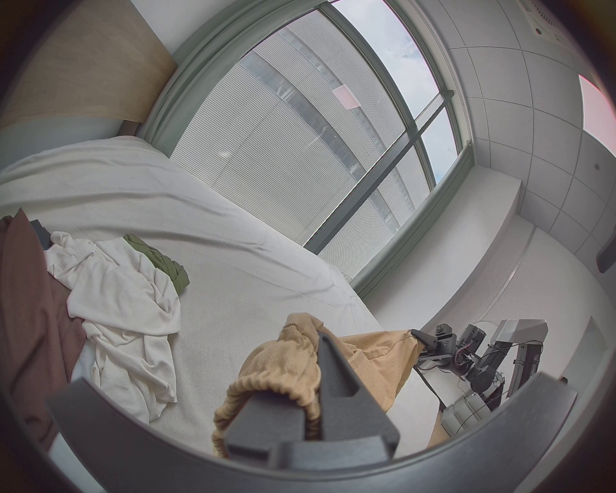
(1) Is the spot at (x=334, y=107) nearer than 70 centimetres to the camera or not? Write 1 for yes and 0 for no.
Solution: 0
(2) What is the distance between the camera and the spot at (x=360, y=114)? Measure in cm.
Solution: 112.8 centimetres
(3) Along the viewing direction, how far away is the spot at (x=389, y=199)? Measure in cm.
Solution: 158.6 centimetres
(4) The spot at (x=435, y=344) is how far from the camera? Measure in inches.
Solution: 10.7 inches
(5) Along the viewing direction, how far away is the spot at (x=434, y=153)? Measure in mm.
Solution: 1504 millimetres
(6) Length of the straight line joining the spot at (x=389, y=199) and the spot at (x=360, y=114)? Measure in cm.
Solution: 87.6 centimetres
